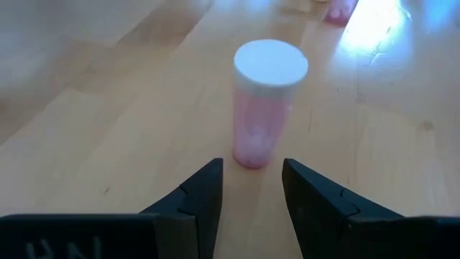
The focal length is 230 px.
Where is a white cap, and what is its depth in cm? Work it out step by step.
Position in the image: (271, 62)
Endpoints: (234, 68), (307, 68)
Size in pixels = 307 - 234 = 73 px
Physical size: about 2.6 cm
Depth = focal length * physical size / size in pixels = 230 * 2.6 / 73 = 8.2 cm
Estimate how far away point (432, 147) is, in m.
0.138
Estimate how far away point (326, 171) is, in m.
0.125
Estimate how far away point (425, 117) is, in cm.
15.2
